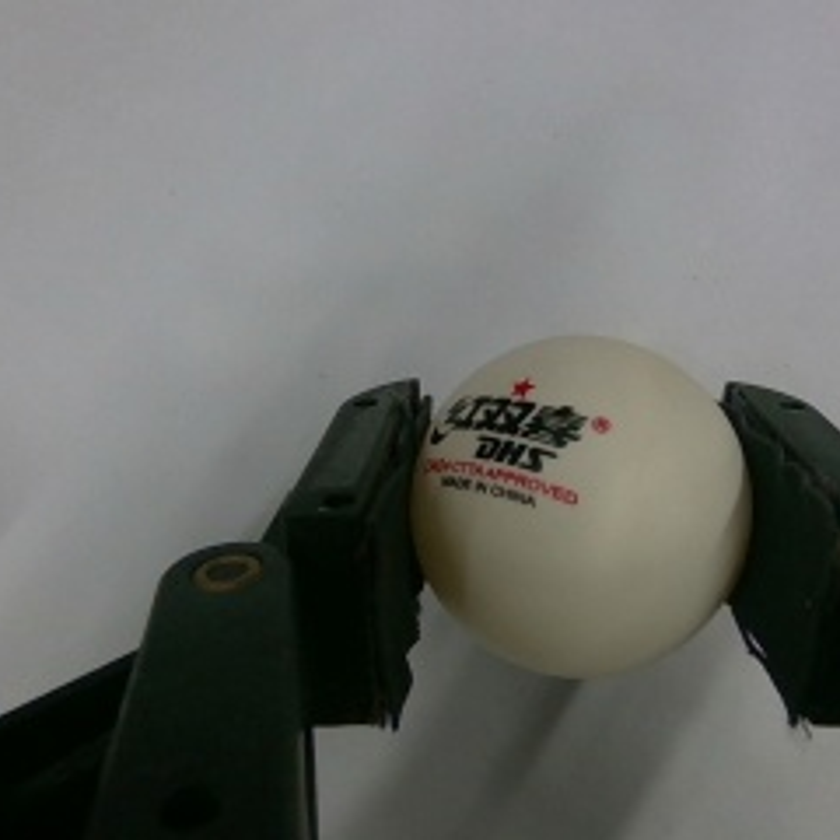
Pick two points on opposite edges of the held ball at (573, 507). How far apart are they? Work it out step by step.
Physical size ~ 3.4 cm
Edges: (414, 507), (750, 507)
Size in the image = 750 - 414 = 336 px
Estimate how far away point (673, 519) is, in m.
0.068
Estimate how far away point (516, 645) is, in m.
0.073
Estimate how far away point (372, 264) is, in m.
0.152
